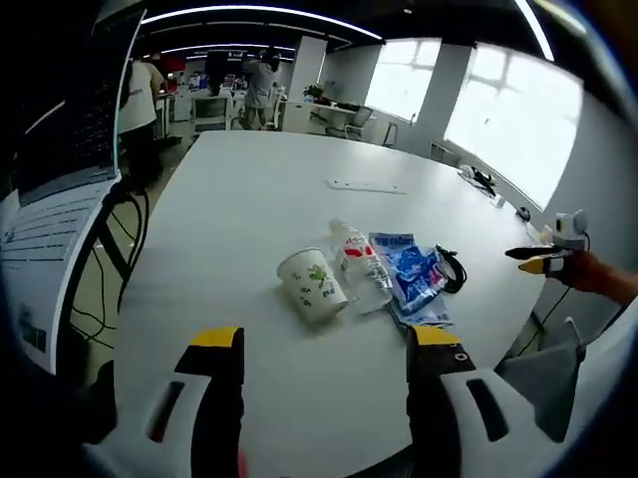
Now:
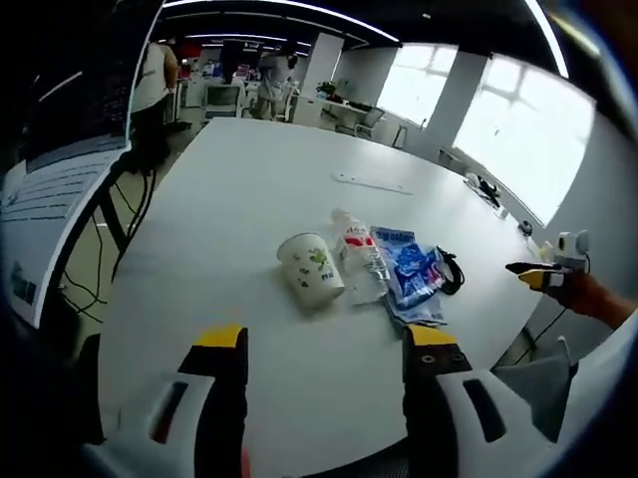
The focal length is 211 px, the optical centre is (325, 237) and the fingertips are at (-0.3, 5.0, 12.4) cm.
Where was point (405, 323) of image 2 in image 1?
[410, 326]
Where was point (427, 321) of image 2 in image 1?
[433, 323]
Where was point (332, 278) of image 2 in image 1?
[333, 294]
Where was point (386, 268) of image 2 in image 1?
[388, 276]
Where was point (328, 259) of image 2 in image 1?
[328, 275]
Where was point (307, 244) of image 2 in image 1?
[306, 262]
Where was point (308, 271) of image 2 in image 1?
[309, 289]
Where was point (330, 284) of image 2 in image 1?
[332, 300]
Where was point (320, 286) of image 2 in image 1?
[322, 303]
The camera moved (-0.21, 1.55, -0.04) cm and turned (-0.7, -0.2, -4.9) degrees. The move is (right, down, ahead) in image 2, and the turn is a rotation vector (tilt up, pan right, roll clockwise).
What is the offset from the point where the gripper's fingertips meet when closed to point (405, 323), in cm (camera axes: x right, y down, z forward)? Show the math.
Match in image 1: (410, 326)
Lens distortion: too large to triangulate
Depth ≈ 25.8 cm
Right of the camera ≈ 10.9 cm
Down from the camera ≈ 11.8 cm
Offset = (right, down, depth) − fingertips = (10.9, 11.8, 25.8) − (-0.3, 5.0, 12.4) = (11.2, 6.8, 13.4) cm
Between the fingers? no
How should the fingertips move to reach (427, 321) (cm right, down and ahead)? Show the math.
Match in image 1: (433, 323)
Lens distortion: too large to triangulate
Depth ≈ 27.2 cm
Right of the camera ≈ 15.2 cm
Down from the camera ≈ 12.6 cm
Offset = (right, down, depth) − fingertips = (15.2, 12.6, 27.2) − (-0.3, 5.0, 12.4) = (15.5, 7.6, 14.8) cm
Between the fingers? no
